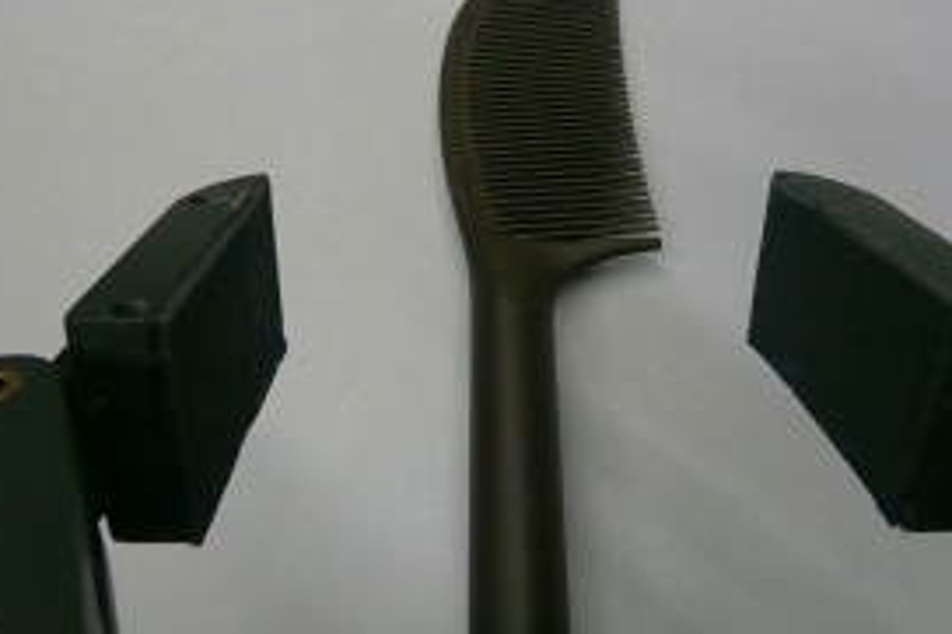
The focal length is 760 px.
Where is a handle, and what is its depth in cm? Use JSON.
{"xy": [519, 562], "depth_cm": 14.3}
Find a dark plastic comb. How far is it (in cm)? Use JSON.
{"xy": [551, 197], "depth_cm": 18.8}
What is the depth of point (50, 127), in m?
0.248
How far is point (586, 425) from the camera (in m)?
0.163
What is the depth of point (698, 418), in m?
0.159
